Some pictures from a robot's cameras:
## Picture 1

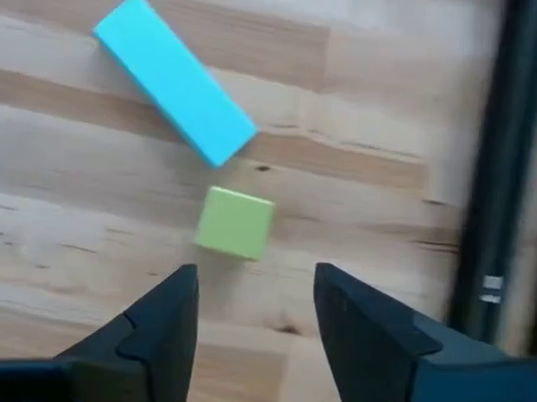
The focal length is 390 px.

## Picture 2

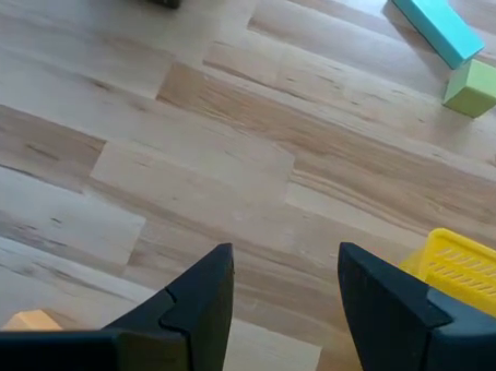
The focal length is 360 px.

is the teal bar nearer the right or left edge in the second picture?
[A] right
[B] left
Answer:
[A]
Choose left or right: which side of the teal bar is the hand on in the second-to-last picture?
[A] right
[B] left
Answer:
[A]
